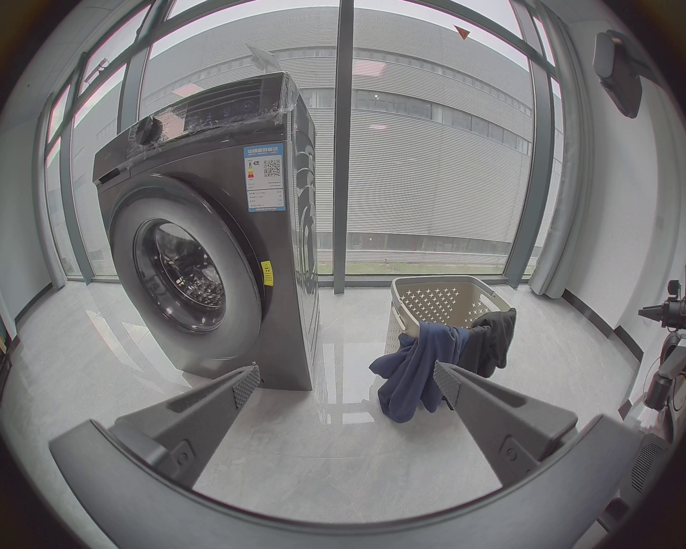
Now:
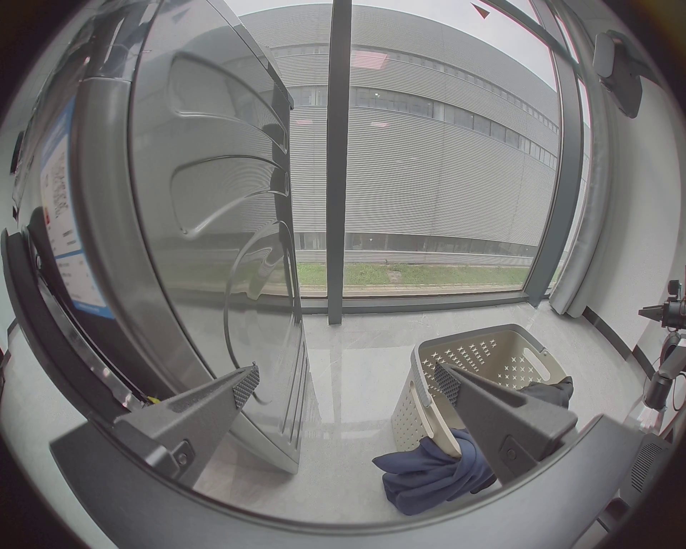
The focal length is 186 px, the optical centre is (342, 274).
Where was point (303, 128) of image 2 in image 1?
[317, 142]
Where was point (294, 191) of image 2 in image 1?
hidden
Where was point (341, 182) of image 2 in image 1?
[345, 182]
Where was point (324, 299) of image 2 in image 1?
[330, 276]
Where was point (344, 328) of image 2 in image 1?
[346, 296]
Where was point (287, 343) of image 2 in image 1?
[312, 278]
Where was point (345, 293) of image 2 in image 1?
[347, 272]
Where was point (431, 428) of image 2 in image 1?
[404, 324]
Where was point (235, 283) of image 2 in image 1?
[303, 221]
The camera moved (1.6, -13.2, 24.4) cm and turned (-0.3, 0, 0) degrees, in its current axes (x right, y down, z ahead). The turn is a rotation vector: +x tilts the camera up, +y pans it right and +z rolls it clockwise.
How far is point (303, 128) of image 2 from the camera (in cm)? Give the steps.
Same point in image 1: (317, 142)
Lens distortion: too large to triangulate
Estimated depth ≈ 60.6 cm
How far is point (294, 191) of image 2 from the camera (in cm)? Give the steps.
Same point in image 1: hidden, so can't triangulate
Estimated depth ≈ 72.9 cm
